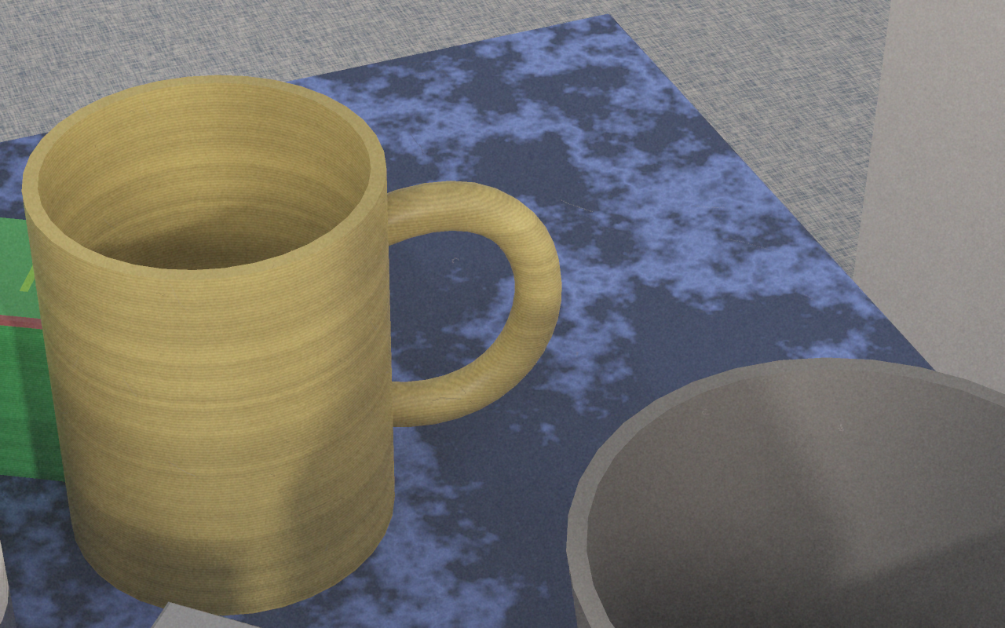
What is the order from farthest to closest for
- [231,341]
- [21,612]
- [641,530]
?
[21,612]
[231,341]
[641,530]

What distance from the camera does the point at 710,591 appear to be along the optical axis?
37.4cm

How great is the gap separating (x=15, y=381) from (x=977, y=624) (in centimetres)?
20.8

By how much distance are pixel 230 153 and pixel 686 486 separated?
145 millimetres

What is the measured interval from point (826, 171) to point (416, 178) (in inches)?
50.29

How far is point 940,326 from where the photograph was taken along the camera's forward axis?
1.489 metres

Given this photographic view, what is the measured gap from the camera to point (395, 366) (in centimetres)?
51.1

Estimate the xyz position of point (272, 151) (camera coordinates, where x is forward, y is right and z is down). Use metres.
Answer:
(0.456, -0.048, -0.034)

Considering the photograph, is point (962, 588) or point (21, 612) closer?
point (962, 588)

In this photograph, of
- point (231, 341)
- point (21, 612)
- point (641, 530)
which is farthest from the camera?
point (21, 612)

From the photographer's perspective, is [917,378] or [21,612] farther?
[21,612]

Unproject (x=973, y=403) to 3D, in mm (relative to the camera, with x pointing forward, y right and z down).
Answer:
(353, 76, 14)

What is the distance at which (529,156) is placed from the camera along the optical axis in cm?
58.1

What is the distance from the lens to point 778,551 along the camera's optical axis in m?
0.375

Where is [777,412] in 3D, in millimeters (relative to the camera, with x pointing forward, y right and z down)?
(360, 45, 16)

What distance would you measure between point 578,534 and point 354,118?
138mm

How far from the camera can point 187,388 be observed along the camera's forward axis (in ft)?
1.347

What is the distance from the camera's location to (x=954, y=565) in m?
0.368

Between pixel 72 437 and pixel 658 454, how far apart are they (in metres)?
0.140

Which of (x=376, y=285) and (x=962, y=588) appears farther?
(x=376, y=285)

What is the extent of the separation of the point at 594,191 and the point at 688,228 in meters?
0.028

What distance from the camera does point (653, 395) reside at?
50.4 centimetres

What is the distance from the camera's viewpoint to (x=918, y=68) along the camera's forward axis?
4.578 feet
